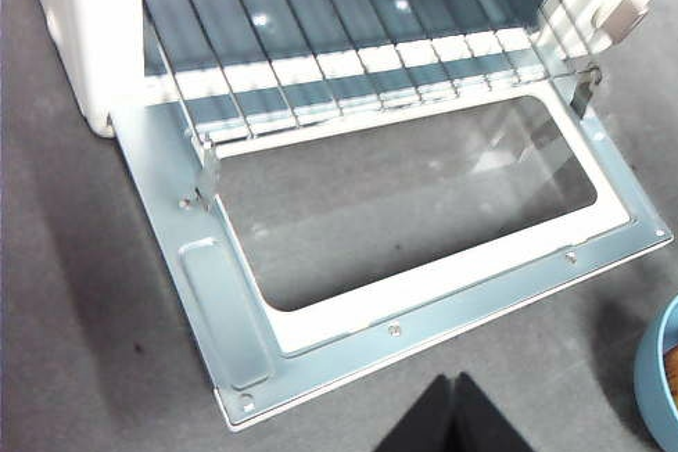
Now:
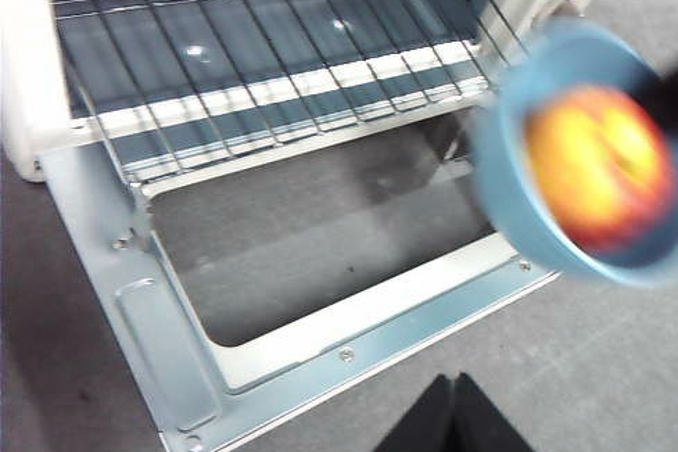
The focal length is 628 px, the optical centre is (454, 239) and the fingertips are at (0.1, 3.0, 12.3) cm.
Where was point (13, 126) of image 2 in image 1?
[89, 81]
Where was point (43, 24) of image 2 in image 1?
out of view
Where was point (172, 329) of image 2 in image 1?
[231, 289]
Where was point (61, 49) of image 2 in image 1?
[143, 7]
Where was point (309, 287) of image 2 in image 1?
[358, 262]
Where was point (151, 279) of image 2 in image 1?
[213, 239]
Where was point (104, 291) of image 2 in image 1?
[169, 247]
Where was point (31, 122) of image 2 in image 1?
[104, 78]
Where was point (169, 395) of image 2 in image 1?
[226, 353]
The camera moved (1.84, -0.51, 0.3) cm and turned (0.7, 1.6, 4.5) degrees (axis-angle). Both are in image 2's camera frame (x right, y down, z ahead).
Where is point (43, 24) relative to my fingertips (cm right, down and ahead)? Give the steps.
Match in image 1: out of view, so can't triangulate
Depth ≈ 23.4 cm
Right of the camera = (x - centre x) · depth / focal length = (43 - 454) · 23.4 / 628 = -15.3 cm
Down from the camera = (y - centre y) · depth / focal length = (24 - 239) · 23.4 / 628 = -8.0 cm
From the fingertips = (right, down, depth) - fingertips = (-15.3, -8.0, 23.4) - (0.1, 3.0, 12.3) = (-15.4, -11.0, 11.1) cm
Would the fingertips close on that exact spot? no
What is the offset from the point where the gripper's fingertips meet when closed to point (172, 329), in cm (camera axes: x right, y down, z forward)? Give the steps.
Match in image 1: (231, 289)
Lens distortion: small
With the camera's turn undone = (231, 289) rotated by (-0.7, -1.6, -4.5) degrees = (216, 316)
Shift in x = 216 - 172 = 44 px
Pixels from centre = 216 - 454 = -238 px
Depth = (focal length · move right - pixels from centre · move ahead) / shift = (628 · 1.84 - (-238) · 0.3) / 44 = (1155.52 - (-71.4)) / 44 = 1226.92 / 44 = 27.9 cm
Right of the camera = (x - centre x) · depth / focal length = (172 - 454) · 27.9 / 628 = -12.5 cm
Down from the camera = (y - centre y) · depth / focal length = (329 - 239) · 27.9 / 628 = 4.0 cm
From the fingertips = (right, down, depth) - fingertips = (-12.5, 4.0, 27.9) - (0.1, 3.0, 12.3) = (-12.6, 1.0, 15.6) cm
Would the fingertips close on that exact spot? no
